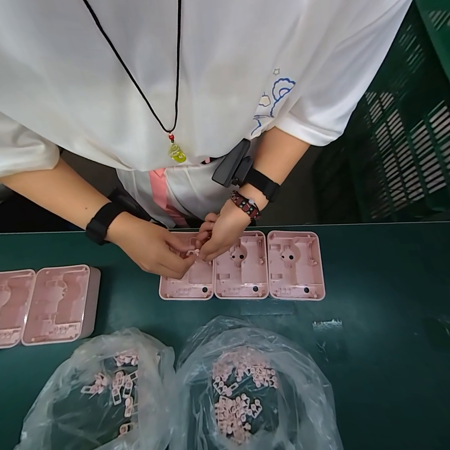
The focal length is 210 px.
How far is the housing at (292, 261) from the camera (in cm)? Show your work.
Edge pixels: (296, 231), (296, 300)
Physical size: about 13.6 cm
Apparent size = 300 - 231 = 69 px
Distance from the camera = focal length * physical size / apparent size = 210 * 13.6 / 69 = 41.4 cm
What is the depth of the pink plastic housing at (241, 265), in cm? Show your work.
Edge pixels: (244, 231), (244, 299)
Physical size: about 13.5 cm
Apparent size = 299 - 231 = 68 px
Distance from the camera = focal length * physical size / apparent size = 210 * 13.5 / 68 = 41.7 cm
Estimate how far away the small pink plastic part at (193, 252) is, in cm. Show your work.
Edge pixels: (186, 253), (199, 253)
Physical size: about 2.0 cm
Apparent size = 199 - 186 = 13 px
Distance from the camera = focal length * physical size / apparent size = 210 * 2.0 / 13 = 32.3 cm
